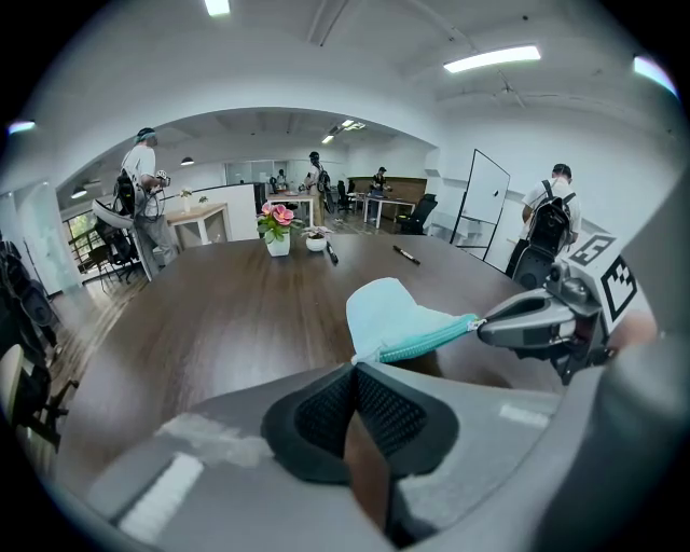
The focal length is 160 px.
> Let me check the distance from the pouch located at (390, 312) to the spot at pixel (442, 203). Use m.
Around 3.56 metres, point to point.
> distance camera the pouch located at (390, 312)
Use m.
Roughly 0.20 metres.
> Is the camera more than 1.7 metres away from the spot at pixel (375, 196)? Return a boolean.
true
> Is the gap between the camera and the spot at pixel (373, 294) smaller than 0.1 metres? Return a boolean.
false
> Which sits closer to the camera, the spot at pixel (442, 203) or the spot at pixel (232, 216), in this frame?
Looks like the spot at pixel (232, 216).
